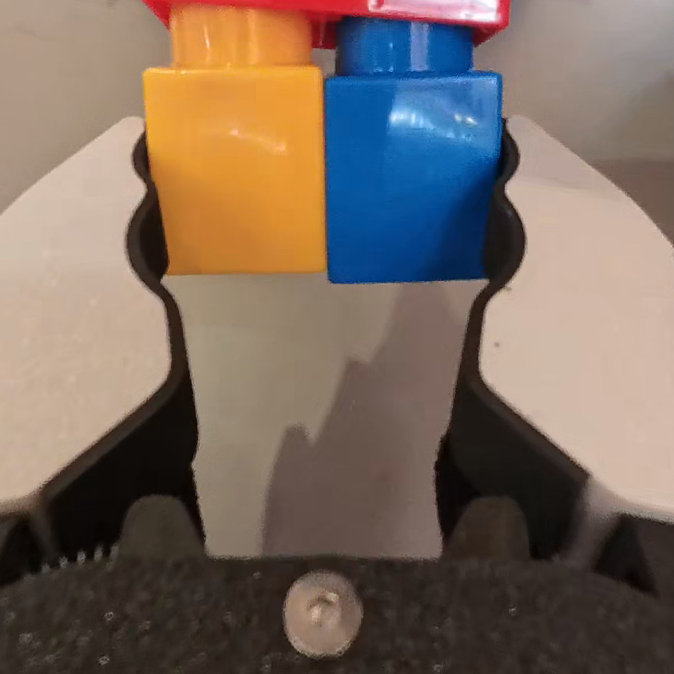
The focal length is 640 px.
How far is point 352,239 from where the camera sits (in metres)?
0.12

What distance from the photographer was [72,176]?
0.332 ft

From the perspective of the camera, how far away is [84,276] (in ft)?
0.28

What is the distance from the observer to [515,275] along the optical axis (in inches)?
3.42

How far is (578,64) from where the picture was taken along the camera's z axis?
0.921ft

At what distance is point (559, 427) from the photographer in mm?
72

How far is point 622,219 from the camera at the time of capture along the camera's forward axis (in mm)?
94

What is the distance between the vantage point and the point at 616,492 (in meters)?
0.07

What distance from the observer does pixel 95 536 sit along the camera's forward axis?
2.95 inches
